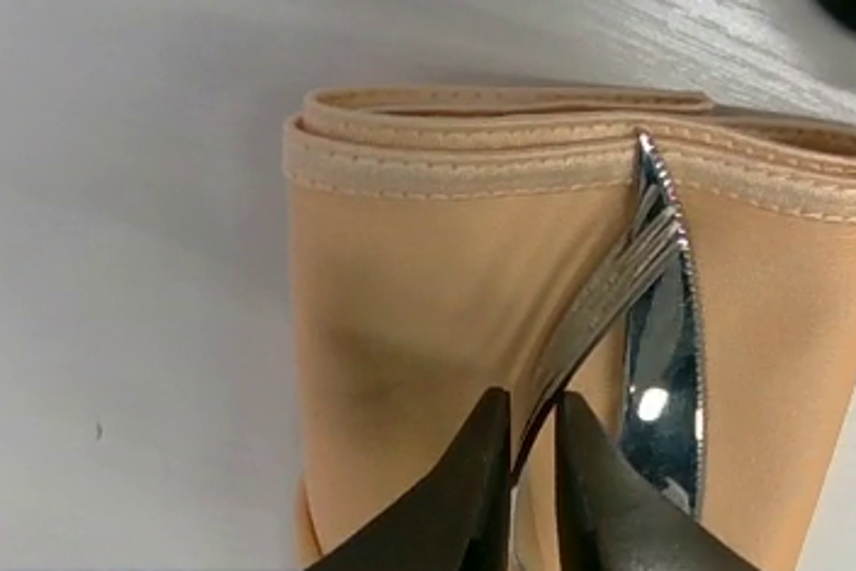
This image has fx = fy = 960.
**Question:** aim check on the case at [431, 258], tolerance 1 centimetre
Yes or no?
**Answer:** No

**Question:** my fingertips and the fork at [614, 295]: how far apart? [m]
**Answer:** I'd put it at 0.02 metres.

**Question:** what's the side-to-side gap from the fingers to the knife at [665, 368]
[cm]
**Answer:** Something like 2 centimetres to the right.

